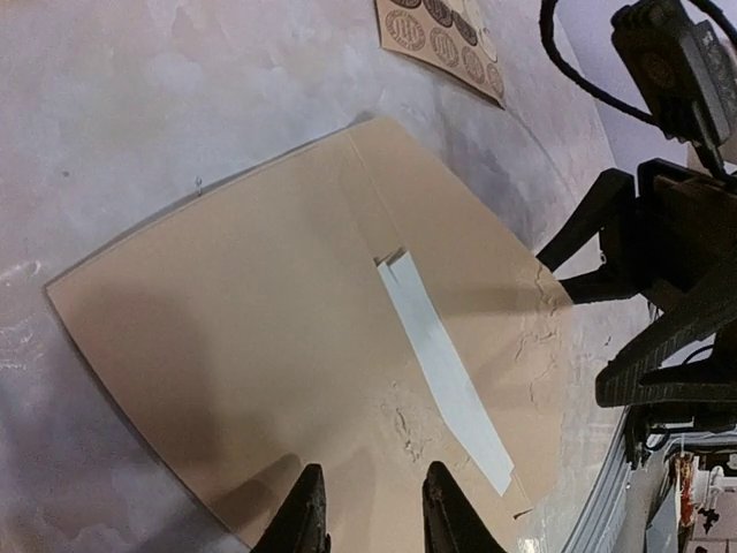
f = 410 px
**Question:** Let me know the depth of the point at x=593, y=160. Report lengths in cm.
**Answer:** It's 38 cm away.

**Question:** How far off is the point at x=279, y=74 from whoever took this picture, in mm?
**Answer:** Somewhere near 126 mm.

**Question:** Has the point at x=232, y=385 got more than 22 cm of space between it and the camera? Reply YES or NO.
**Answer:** NO

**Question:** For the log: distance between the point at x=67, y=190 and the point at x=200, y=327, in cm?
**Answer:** About 5 cm, straight-line.

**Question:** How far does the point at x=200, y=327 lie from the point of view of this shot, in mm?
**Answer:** The camera is 99 mm from the point at x=200, y=327.

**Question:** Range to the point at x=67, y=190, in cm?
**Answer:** Its depth is about 8 cm.

